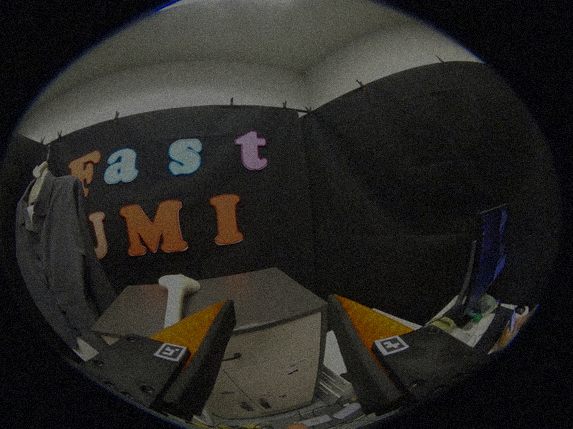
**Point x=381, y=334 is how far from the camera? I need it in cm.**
Approximately 7.2 centimeters.

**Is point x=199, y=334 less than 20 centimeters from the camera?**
Yes.

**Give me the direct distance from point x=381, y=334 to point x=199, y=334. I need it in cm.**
Approximately 9.8 centimeters.

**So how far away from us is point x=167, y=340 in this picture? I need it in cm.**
Approximately 6.2 centimeters.

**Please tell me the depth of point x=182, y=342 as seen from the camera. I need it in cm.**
Approximately 6.5 centimeters.

